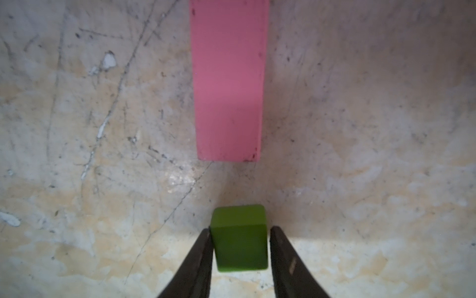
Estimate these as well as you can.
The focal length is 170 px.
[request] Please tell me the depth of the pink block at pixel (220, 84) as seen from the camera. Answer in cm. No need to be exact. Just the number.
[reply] 7
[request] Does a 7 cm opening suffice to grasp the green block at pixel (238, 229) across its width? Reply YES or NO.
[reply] YES
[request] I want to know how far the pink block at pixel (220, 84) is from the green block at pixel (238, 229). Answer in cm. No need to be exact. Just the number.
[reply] 6
